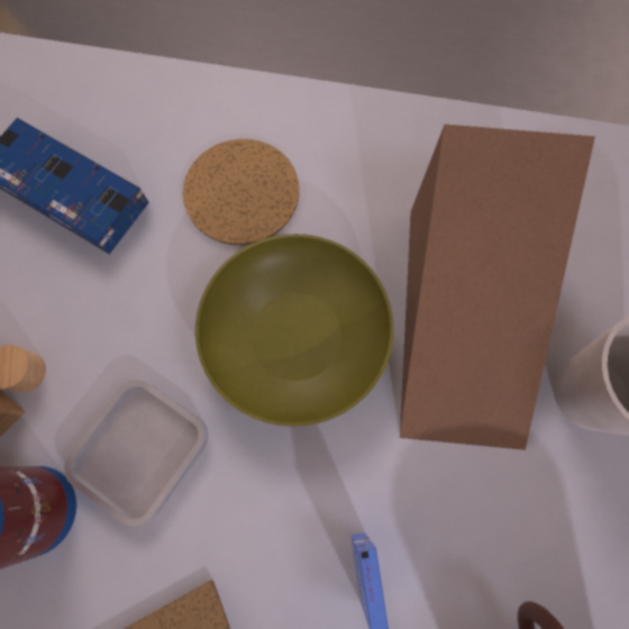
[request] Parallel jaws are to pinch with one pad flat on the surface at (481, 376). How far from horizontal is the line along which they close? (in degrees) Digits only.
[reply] 58
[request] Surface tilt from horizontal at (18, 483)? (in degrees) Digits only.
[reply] 90
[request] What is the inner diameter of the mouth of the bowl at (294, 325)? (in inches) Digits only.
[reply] 5.4
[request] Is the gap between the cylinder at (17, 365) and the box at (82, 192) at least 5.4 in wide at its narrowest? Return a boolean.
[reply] false
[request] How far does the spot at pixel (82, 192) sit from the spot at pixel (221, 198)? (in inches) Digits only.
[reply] 4.2
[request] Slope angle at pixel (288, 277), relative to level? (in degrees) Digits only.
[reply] 29
